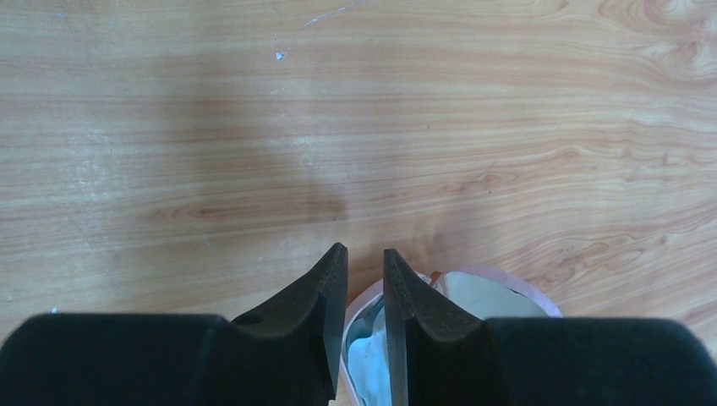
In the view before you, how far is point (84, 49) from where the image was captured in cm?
11.1

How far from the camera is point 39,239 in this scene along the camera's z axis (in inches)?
4.80

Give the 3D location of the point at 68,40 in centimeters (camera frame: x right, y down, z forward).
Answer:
(-8.9, -5.0, 10.9)

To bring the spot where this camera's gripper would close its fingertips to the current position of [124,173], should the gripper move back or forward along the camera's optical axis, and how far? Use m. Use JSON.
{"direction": "back", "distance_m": 0.023}

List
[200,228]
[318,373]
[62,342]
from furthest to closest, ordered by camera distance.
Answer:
1. [200,228]
2. [318,373]
3. [62,342]

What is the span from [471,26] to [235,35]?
0.104 metres

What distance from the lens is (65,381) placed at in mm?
30

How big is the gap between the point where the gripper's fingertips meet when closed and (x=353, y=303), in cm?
4.2

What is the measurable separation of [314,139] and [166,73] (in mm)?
57

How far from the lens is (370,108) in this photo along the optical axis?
0.518ft

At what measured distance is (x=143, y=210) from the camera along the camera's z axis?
13.3 centimetres

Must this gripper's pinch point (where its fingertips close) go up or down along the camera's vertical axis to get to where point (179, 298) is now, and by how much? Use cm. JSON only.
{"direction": "down", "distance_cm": 1.9}

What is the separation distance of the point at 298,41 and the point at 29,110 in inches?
3.48

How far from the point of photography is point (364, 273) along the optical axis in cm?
18.6

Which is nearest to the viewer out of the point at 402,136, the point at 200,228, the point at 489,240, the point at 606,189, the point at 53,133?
the point at 53,133

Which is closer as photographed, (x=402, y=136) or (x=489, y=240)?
(x=402, y=136)

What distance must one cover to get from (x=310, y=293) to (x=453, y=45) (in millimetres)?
131

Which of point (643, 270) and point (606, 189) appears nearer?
point (606, 189)

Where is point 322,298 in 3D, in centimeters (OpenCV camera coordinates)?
(-1.0, 2.2, 8.9)

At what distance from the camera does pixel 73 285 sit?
131 mm

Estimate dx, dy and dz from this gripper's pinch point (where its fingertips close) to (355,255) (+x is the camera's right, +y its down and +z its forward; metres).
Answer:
(-0.004, 0.006, 0.030)

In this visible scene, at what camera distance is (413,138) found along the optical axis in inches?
6.77

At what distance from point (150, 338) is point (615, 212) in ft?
1.019

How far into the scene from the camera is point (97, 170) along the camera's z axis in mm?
123

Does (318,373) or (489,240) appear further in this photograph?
(489,240)

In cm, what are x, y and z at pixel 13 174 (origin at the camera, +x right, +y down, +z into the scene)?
(-11.1, -1.0, 11.4)

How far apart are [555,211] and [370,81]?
15.7 centimetres
